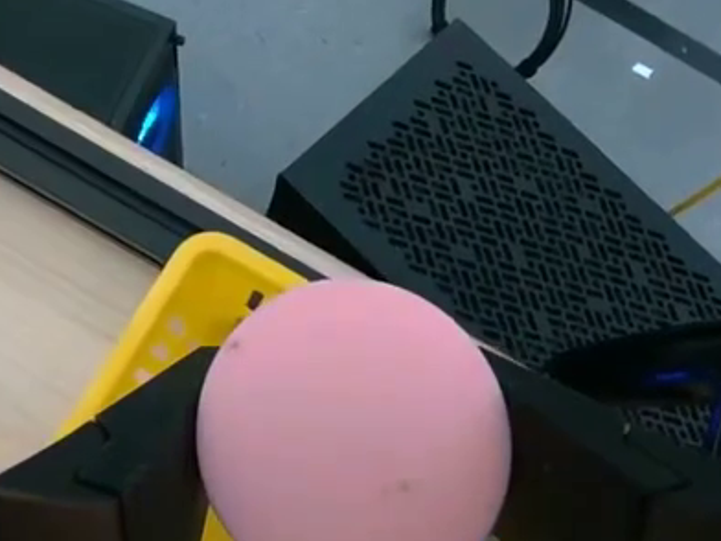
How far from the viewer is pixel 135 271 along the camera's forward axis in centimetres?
17.5

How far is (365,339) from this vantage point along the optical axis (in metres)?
0.085

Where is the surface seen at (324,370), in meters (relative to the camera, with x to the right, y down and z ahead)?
(-0.005, 0.014, 0.083)

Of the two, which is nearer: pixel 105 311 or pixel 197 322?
pixel 197 322

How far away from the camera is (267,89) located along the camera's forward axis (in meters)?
1.120

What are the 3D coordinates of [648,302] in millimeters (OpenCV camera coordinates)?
(246, 28, 554)

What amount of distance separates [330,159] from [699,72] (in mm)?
1184

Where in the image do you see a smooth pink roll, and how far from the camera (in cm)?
[352, 433], 8.1 cm

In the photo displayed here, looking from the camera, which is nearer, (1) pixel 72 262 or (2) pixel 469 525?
(2) pixel 469 525

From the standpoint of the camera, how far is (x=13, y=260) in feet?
0.547

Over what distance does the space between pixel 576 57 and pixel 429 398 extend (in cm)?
136.7

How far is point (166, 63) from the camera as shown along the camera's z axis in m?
0.601

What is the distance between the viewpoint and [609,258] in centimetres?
55.4

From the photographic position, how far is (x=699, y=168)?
1.309 m

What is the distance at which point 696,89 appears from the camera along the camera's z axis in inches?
53.40

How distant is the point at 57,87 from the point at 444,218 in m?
0.377

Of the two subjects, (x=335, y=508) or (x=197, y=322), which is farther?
(x=197, y=322)

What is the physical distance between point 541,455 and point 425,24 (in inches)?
50.22
